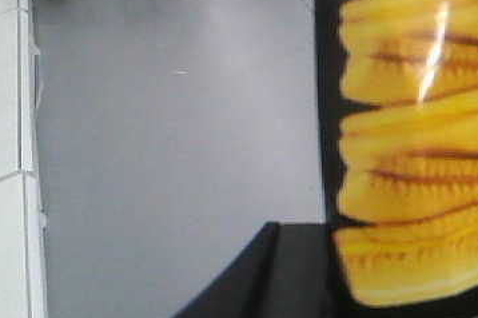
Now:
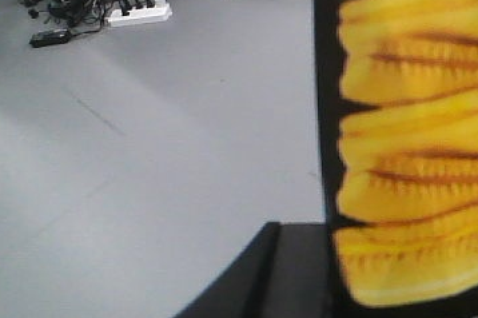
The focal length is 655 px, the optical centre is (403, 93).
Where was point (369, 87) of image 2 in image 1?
moved
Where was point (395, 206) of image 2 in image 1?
moved
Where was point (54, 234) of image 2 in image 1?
[253, 77]
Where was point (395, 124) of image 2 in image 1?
moved
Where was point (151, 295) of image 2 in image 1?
[312, 137]
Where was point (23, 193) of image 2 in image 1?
[237, 44]
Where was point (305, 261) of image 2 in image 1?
on the gripper
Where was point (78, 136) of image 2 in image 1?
[285, 12]
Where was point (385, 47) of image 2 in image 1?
moved
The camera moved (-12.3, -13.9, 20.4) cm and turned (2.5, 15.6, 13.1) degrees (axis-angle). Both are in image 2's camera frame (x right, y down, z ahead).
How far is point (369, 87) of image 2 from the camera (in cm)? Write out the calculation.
In image 1: it moved, so can't triangulate
Depth ≈ 7.9 cm
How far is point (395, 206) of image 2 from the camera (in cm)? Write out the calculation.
In image 1: it moved, so can't triangulate
Depth ≈ 8.3 cm
